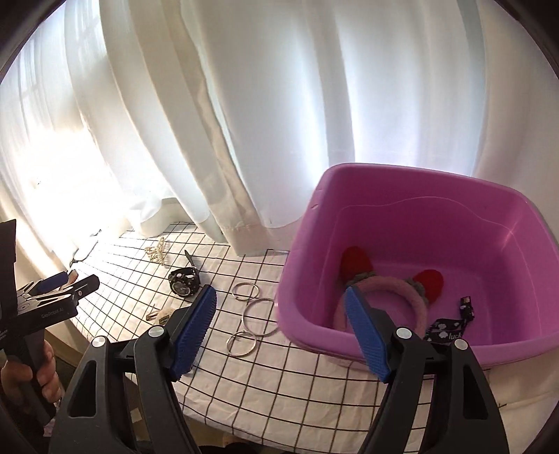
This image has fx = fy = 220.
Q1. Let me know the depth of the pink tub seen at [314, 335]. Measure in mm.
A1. 130 mm

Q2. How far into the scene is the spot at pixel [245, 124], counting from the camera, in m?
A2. 0.270 m

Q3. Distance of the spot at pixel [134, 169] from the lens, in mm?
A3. 465 mm

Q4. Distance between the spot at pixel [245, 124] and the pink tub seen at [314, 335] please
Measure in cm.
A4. 27.2 cm

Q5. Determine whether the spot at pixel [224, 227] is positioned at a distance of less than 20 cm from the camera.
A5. nope

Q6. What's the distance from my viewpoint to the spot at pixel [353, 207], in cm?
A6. 31.5 cm

